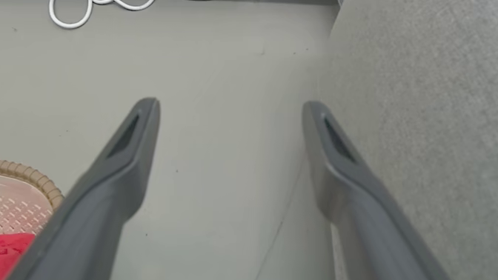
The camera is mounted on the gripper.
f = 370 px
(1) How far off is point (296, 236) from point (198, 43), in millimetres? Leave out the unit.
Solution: 345
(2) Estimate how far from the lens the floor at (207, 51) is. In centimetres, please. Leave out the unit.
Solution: 58.9
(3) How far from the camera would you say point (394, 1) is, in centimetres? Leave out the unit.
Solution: 23.0
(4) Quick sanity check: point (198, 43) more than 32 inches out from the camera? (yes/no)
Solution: No
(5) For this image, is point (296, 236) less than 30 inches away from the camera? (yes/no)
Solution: Yes
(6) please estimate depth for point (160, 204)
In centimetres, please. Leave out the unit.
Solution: 44.5
